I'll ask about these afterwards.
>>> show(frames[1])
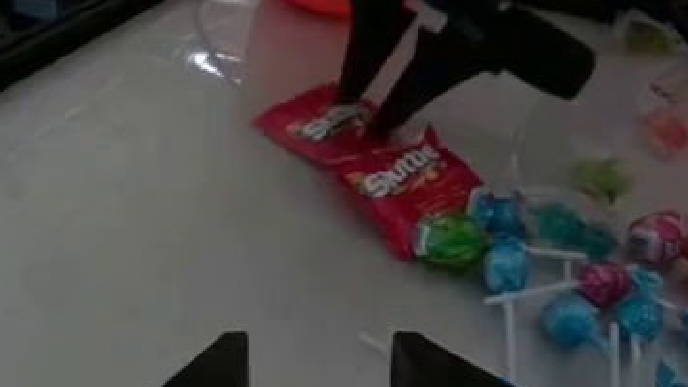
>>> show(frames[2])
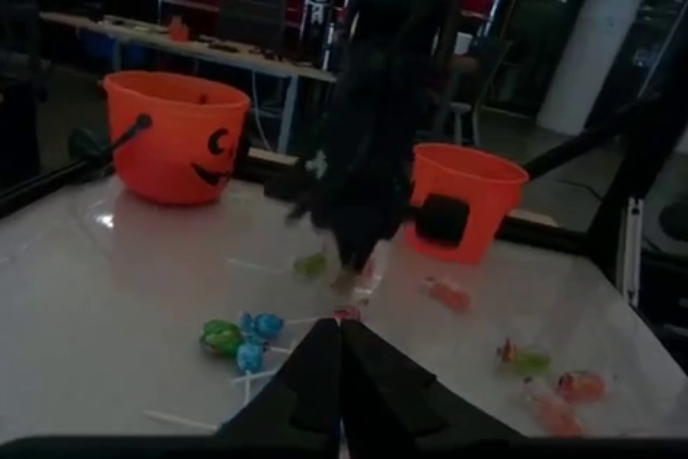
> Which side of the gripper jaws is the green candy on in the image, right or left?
left
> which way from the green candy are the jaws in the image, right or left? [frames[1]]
left
